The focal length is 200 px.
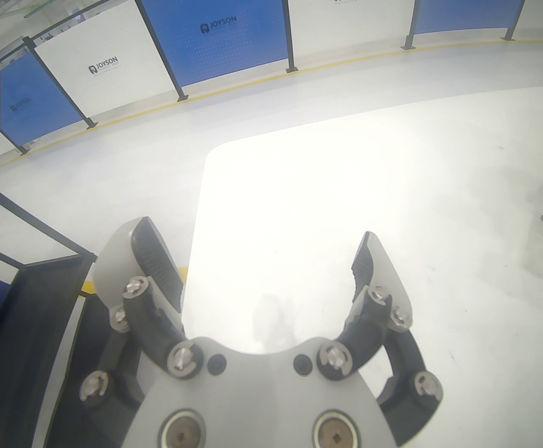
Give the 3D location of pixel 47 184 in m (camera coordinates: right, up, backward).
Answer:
(-2.581, 0.472, -2.263)

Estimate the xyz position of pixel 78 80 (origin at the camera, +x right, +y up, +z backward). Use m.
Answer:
(-2.525, 1.954, -2.534)

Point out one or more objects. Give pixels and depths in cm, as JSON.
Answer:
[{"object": "barrier panels", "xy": [212, 38], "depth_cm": 227.9}]

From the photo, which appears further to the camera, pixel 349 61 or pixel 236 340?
pixel 349 61

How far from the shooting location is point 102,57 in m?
2.35

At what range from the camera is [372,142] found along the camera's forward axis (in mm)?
379

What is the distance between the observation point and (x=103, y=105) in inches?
110.74

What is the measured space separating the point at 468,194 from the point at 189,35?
124.01 inches

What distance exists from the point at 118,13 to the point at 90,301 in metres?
3.02

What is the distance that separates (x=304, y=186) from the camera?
0.35m

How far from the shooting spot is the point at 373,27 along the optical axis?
7.411ft

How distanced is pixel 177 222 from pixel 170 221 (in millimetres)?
73

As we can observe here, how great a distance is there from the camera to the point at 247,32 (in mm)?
2251

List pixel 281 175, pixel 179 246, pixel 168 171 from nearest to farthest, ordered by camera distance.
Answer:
pixel 281 175 < pixel 179 246 < pixel 168 171

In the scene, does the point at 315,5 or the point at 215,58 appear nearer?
the point at 315,5

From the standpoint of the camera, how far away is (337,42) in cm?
237.4

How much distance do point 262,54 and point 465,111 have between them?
9.212ft

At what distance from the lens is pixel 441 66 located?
199.4 cm
